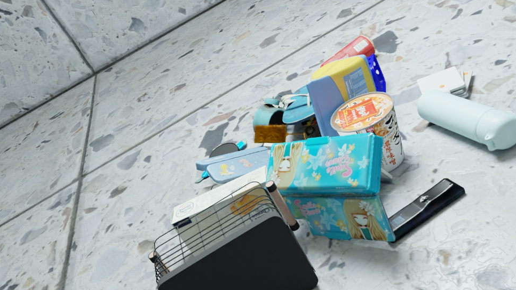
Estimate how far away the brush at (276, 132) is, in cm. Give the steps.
Edge pixels: (254, 133), (304, 133)
Real size across the line of sight ≈ 11.8 cm
Apparent size = 304 - 254 = 50 px
Focal length ≈ 490 px
Distance from the camera = focal length · real size / apparent size = 490 · 11.8 / 50 = 115.6 cm
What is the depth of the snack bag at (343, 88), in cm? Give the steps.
Edge pixels: (317, 69), (337, 135)
Real size across the line of sight ≈ 14.3 cm
Apparent size = √((337 - 317)² + (135 - 69)²) = 69 px
Distance from the camera = focal length · real size / apparent size = 490 · 14.3 / 69 = 101.6 cm
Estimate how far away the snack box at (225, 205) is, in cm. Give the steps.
Edge pixels: (178, 236), (267, 191)
Real size across the line of sight ≈ 19.5 cm
Apparent size = √((267 - 178)² + (236 - 191)²) = 100 px
Distance from the camera = focal length · real size / apparent size = 490 · 19.5 / 100 = 95.5 cm
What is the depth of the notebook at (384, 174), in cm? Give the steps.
Edge pixels: (265, 143), (392, 180)
Real size across the line of sight ≈ 25.1 cm
Apparent size = √((392 - 265)² + (180 - 143)²) = 132 px
Distance from the camera = focal length · real size / apparent size = 490 · 25.1 / 132 = 93.2 cm
